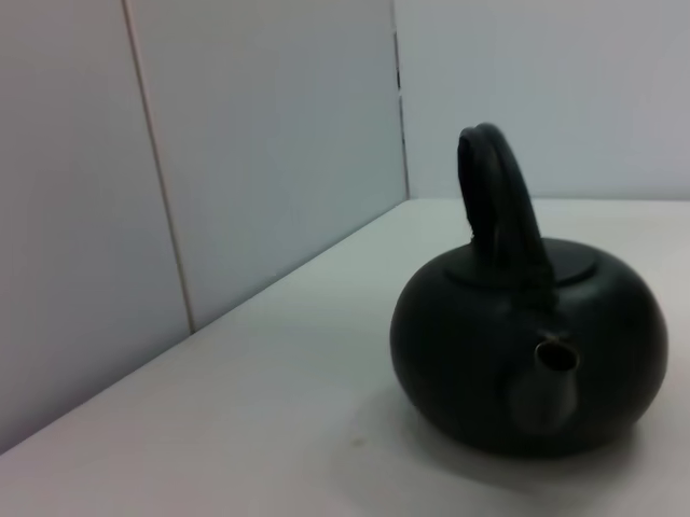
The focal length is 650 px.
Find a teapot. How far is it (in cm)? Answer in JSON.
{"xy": [604, 357], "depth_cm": 28.0}
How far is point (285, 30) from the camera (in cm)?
57.7
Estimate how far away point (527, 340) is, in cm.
27.4
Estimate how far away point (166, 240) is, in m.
0.476
